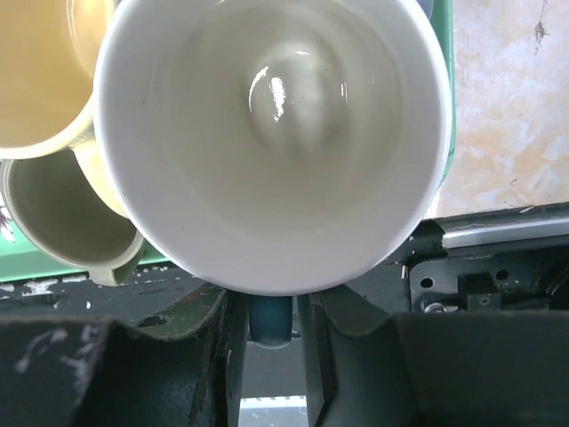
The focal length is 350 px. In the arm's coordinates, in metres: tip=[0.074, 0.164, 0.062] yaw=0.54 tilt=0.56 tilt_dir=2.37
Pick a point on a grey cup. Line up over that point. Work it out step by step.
Grey cup: pixel (52, 202)
Going straight down, the gripper lands at: (275, 263)
Offset right in the picture ≈ -0.113 m
Offset up in the picture ≈ 0.018 m
Picture right, in the arm's axes = (cos(yaw), sin(yaw)) = (cos(0.54), sin(0.54)) = (0.858, 0.514)
Picture up, in the arm's axes = (-sin(yaw), cos(yaw)) = (-0.514, 0.858)
Move = offset right × picture right + offset up × picture up = -0.113 × (0.858, 0.514) + 0.018 × (-0.514, 0.858) = (-0.106, -0.043) m
Goal = tip + move = (0.074, 0.164) + (-0.106, -0.043) = (-0.032, 0.121) m
Length of the move = √((-0.106)² + (-0.043)²) = 0.114 m
Lined up already (within 0.02 m)? 0.114 ≥ 0.02, so no
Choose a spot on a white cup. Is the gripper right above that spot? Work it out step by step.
White cup: pixel (281, 128)
Going straight down, the gripper lands at: (275, 263)
Offset right in the picture ≈ 0.001 m
Offset up in the picture ≈ 0.056 m
Picture right, in the arm's axes = (cos(yaw), sin(yaw)) = (cos(0.54), sin(0.54)) = (0.858, 0.514)
Picture up, in the arm's axes = (-sin(yaw), cos(yaw)) = (-0.514, 0.858)
Move = offset right × picture right + offset up × picture up = 0.001 × (0.858, 0.514) + 0.056 × (-0.514, 0.858) = (-0.028, 0.049) m
Goal = tip + move = (0.074, 0.164) + (-0.028, 0.049) = (0.046, 0.213) m
Length of the move = √((-0.028)² + 0.049²) = 0.056 m
Lined up (within 0.02 m)? 0.056 ≥ 0.02, so no
